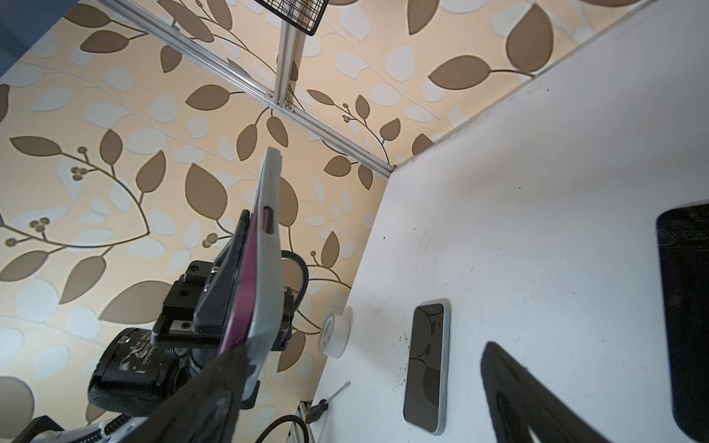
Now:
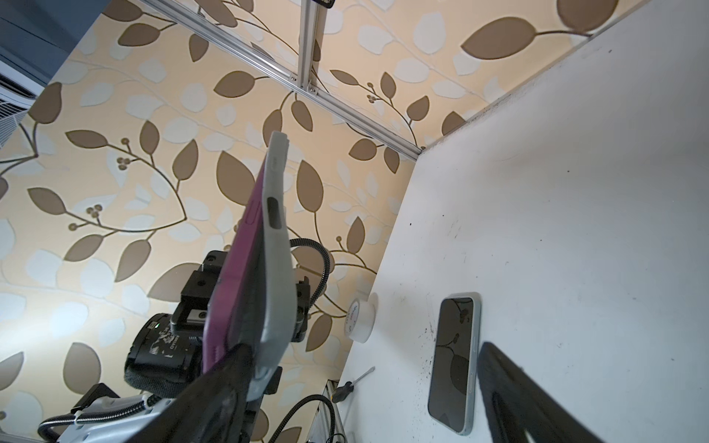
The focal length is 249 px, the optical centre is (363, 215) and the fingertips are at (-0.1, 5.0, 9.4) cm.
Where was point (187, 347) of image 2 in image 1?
[162, 361]
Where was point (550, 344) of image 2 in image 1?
[510, 340]
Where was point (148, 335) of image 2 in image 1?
[118, 350]
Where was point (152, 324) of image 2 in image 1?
[122, 338]
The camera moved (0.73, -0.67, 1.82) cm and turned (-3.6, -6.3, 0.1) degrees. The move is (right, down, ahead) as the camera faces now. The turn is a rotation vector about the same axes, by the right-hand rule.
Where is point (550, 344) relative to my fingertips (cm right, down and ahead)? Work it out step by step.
Match in image 1: (510, 340)
Lens distortion: small
With the camera's turn undone = (510, 340) rotated by (3.6, 6.3, -0.1) degrees = (545, 329)
Shift in y = 329 - 344 = -15 px
Pixels from centre = 329 - 215 = 114 px
Depth = (focal length * move down - pixels from centre * move ahead) / shift = (249 * (-0.67) - 114 * 1.82) / (-15) = (-166.83 - 207.48) / (-15) = -374.31 / (-15) = 25.0 cm
Right of the camera: about 18.8 cm
Down from the camera: about 12.1 cm
From the fingertips = (right, down, depth) - fingertips = (18.8, 12.1, 25.0) - (-0.1, 5.0, 9.4) = (18.9, 7.1, 15.6) cm
If I closed now, would that point be between the fingertips? no
